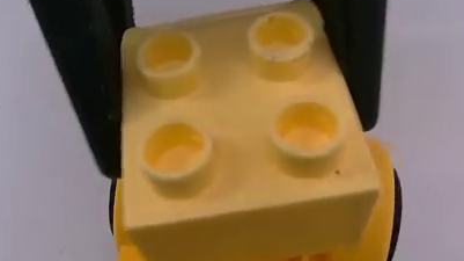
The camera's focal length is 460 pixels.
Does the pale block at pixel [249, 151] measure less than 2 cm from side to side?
No.

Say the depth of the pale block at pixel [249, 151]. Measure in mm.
Approximately 59 mm.

